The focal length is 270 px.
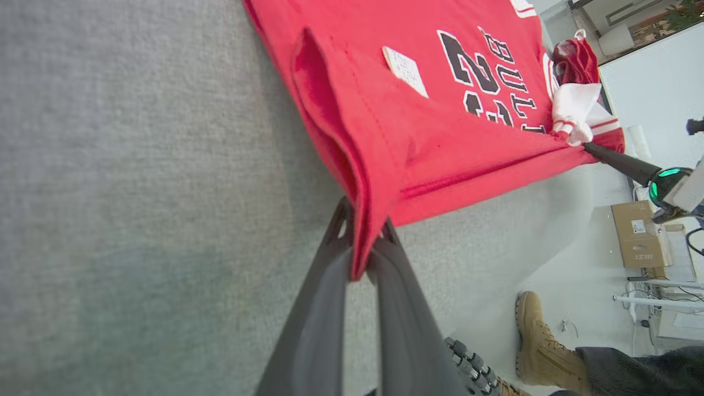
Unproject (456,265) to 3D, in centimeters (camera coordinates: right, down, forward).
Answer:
(7.5, 5.5, 19.3)

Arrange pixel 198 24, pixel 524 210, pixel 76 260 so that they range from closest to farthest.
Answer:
pixel 76 260 < pixel 198 24 < pixel 524 210

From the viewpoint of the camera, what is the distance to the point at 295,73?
4.28 inches

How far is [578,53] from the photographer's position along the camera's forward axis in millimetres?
415

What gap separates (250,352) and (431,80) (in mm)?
187

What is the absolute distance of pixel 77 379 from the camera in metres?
0.08

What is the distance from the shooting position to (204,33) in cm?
10.3

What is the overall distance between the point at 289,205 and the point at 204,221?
0.03 metres

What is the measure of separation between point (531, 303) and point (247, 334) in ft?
3.84

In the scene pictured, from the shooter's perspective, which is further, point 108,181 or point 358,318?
point 358,318

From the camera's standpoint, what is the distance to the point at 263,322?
4.38 inches

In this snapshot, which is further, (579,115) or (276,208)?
(579,115)

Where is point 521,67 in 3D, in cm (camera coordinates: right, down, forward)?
(19.0, -13.7, 29.7)

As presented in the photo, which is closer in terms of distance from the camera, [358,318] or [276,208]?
[276,208]

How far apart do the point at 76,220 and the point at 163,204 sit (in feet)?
0.08

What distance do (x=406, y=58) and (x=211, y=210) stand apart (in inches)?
5.75

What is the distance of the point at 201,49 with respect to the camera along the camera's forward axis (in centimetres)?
10.2

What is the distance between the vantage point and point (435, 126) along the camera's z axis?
0.529ft

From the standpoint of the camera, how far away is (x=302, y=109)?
0.11 m

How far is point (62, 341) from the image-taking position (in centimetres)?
7.5

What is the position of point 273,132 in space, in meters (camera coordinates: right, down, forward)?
(-0.034, -0.024, 0.115)

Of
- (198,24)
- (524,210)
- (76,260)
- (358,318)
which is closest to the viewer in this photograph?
(76,260)

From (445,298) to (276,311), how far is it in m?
0.12
